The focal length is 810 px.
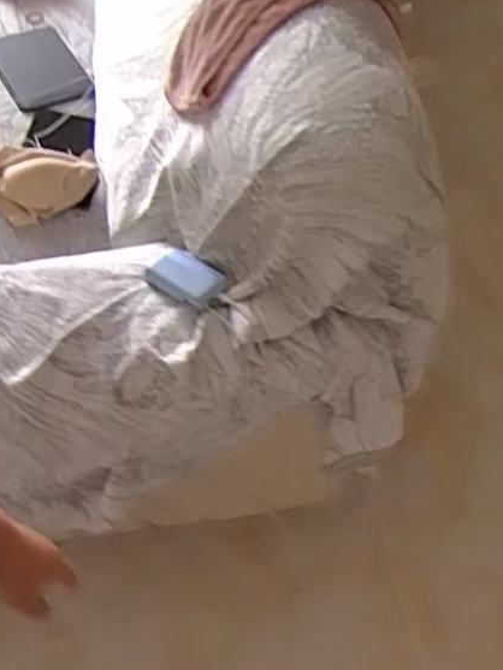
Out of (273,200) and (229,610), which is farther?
(229,610)

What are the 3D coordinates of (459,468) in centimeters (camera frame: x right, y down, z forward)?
(42.1, 27.1, 168.0)

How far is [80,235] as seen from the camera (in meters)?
1.490

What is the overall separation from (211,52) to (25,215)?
460 mm

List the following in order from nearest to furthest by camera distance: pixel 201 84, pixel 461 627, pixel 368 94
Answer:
pixel 368 94, pixel 201 84, pixel 461 627

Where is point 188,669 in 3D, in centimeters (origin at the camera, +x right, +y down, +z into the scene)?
(-11.7, 61.5, 151.2)

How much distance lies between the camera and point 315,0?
121.0 cm

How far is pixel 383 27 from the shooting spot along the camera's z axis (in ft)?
3.913

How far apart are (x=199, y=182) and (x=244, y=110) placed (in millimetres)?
139

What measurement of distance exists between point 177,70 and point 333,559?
945 millimetres

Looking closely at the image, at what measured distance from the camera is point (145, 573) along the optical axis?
1.587 m

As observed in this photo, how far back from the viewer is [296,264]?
1.137 m

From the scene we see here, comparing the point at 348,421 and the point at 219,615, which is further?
the point at 219,615

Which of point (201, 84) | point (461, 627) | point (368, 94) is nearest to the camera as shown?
point (368, 94)

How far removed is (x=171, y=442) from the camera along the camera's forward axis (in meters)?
1.177

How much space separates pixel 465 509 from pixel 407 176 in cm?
81.8

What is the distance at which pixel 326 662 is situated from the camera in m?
1.507

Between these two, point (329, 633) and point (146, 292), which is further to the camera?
point (329, 633)

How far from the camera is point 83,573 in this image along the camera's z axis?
5.150 feet

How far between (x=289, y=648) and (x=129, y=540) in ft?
1.193

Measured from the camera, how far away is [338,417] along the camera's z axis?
1.244 metres

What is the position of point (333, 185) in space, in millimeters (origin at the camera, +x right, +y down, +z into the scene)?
(108, -196, 1066)

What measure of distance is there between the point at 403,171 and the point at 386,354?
1.000ft
